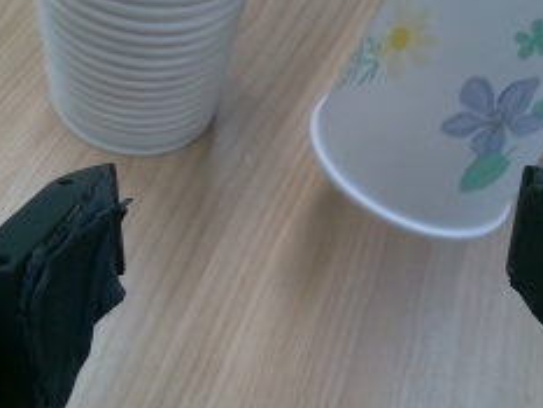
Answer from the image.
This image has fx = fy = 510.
Operator: Report the depth value at the held cup at (495, 82).
Robot: 12.0cm.
Operator: Work out how far the point at (457, 306) is from the camera's viewpoint.
Robot: 21.5cm.
Operator: The point at (439, 157) and the point at (210, 17): which is further from the camera?
Robot: The point at (210, 17).
Operator: What's the depth of the point at (318, 54) in this frame?
Robot: 26.4cm.
Operator: What is the distance between the camera and the point at (136, 173)?
Robot: 20.5cm.
